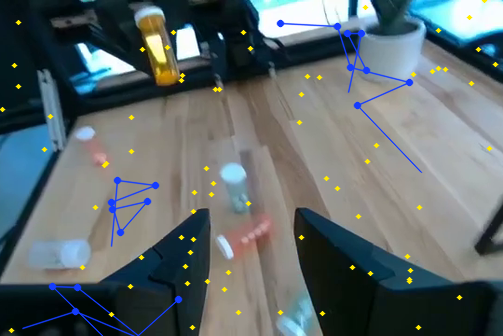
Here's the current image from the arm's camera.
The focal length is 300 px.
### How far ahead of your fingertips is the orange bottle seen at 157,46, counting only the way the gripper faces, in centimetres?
19.8 cm

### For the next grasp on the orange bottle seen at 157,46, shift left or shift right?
left

